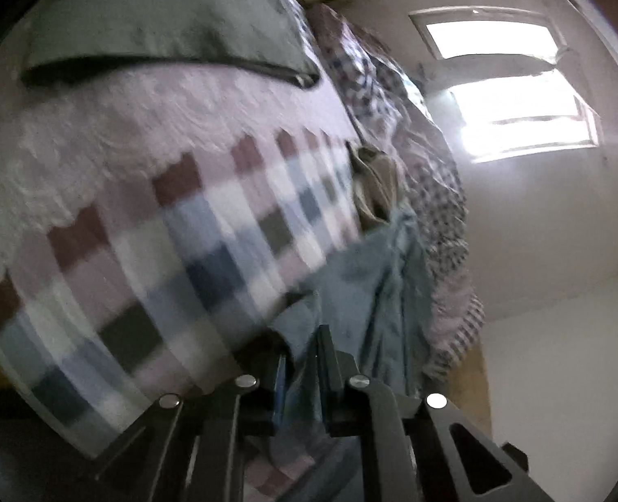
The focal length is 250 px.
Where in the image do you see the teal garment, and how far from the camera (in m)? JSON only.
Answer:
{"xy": [367, 279], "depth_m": 0.258}

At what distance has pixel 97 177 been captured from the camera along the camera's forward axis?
69mm

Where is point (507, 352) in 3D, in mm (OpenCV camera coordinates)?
(1338, 644, 1164)

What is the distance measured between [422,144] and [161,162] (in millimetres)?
933

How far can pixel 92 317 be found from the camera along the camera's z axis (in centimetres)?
6.8

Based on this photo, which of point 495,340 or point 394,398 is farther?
point 495,340

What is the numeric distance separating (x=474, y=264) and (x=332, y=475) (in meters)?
1.611

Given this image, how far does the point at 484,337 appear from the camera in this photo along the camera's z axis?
1.388m

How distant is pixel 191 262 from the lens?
0.104 meters

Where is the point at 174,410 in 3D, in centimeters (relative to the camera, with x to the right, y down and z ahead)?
(-4.2, 5.0, 5.8)

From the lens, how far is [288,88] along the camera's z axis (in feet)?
0.611

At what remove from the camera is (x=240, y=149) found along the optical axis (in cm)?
12.8

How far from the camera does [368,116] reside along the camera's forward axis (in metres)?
0.603

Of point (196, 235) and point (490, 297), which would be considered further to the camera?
point (490, 297)

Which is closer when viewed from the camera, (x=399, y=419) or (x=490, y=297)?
(x=399, y=419)

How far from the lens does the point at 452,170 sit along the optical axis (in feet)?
2.971

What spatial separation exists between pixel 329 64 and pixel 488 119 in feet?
3.936

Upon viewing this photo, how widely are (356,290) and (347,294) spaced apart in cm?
2.2

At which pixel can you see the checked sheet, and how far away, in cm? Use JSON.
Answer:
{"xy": [143, 230], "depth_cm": 8.7}
